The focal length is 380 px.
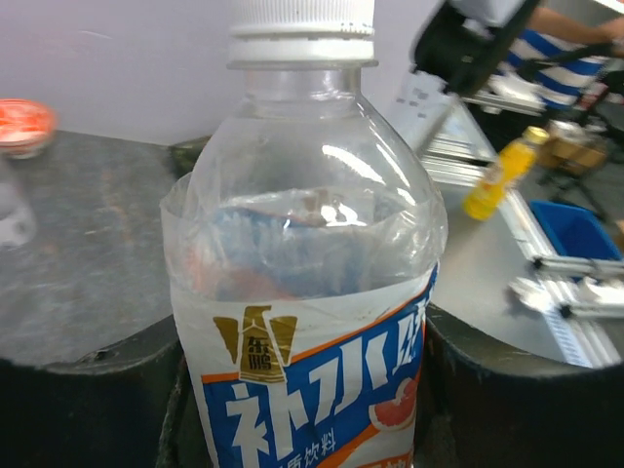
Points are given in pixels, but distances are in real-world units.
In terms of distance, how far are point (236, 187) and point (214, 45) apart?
0.689 meters

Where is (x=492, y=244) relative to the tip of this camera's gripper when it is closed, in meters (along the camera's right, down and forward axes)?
(0.374, 0.000, 0.660)

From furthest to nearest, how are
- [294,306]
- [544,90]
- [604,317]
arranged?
1. [544,90]
2. [604,317]
3. [294,306]

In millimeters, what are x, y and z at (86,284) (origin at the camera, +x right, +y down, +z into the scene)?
(-317, 67, 518)

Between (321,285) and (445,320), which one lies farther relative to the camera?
(445,320)

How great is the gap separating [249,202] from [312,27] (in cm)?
3.3

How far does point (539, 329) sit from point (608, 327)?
186 mm

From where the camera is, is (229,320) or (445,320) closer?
(229,320)

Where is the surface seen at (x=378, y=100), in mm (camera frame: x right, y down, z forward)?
(124, -274, 777)

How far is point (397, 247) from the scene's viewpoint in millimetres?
73

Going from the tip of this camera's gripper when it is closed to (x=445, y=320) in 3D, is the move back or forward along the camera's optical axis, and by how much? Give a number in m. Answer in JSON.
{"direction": "back", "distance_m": 0.051}

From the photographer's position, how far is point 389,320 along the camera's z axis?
0.073 metres

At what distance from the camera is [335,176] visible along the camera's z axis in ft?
0.243

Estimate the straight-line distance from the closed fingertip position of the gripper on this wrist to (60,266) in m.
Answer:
0.517

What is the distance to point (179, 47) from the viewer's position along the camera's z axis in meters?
0.658

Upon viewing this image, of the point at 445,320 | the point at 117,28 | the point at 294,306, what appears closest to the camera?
the point at 294,306

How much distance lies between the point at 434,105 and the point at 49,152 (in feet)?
2.074

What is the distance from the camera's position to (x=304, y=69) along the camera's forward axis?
72 millimetres

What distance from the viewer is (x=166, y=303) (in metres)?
0.531

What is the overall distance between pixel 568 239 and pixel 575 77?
28.61 inches

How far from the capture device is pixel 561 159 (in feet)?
8.847

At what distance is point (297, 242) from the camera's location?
0.225 feet

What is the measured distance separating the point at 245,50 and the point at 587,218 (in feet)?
6.413

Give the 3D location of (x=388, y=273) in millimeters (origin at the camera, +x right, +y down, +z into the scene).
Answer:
(13, 7, 72)

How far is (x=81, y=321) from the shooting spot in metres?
0.486

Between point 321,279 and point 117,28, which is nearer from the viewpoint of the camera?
point 321,279

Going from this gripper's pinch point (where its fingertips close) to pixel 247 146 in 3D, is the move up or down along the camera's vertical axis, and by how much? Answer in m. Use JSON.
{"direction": "up", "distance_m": 0.037}
